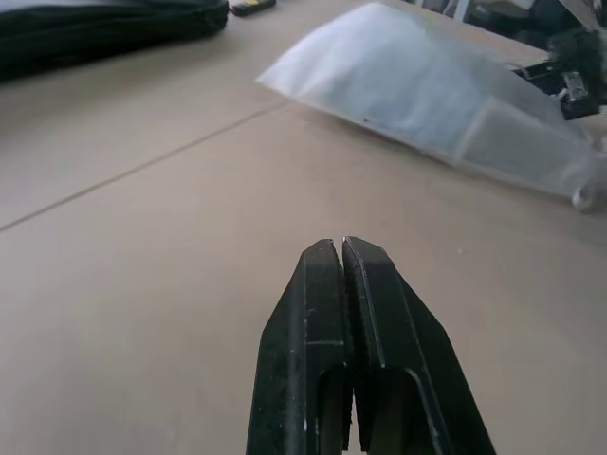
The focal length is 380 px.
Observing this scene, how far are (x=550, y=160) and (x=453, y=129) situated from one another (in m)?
0.070

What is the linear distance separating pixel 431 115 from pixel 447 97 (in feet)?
0.055

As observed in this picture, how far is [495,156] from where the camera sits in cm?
25.7

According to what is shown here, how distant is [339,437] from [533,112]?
285 mm

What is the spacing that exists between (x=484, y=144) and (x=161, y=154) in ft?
0.705

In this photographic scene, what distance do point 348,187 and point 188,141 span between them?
0.112 m

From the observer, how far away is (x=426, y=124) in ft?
0.856

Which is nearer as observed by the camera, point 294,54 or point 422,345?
point 422,345

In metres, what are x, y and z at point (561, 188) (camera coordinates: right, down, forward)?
(0.177, -0.027, 0.255)

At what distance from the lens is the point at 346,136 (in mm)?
275

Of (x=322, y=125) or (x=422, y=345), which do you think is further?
(x=322, y=125)

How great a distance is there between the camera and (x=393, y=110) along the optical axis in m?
0.267

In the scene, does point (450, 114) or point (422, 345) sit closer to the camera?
point (422, 345)

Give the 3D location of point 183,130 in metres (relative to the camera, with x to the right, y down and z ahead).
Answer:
(-0.084, -0.068, 0.261)

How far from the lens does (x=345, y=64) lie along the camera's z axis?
277 millimetres

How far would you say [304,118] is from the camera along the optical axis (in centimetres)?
28.7

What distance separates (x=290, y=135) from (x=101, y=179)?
12.6cm

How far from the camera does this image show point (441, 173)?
0.847 ft

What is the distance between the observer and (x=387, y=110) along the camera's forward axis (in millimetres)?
267

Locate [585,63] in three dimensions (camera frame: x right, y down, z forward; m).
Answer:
(0.208, -0.122, 0.273)

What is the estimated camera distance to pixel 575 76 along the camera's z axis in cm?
27.6
